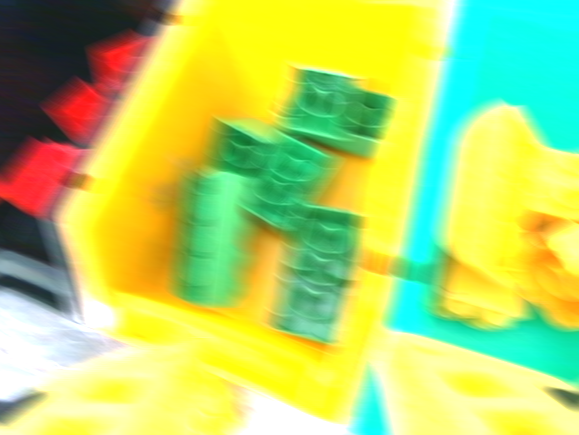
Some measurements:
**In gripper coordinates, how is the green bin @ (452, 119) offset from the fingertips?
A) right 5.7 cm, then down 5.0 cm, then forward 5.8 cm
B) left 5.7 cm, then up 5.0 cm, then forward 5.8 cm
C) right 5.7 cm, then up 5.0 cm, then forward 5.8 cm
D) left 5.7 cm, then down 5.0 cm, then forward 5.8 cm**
C) right 5.7 cm, then up 5.0 cm, then forward 5.8 cm

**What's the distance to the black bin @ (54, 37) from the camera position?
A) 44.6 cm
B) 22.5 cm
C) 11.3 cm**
B) 22.5 cm

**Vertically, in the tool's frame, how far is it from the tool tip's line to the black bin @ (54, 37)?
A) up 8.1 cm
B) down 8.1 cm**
A) up 8.1 cm

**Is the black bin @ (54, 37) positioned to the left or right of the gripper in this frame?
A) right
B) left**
B) left

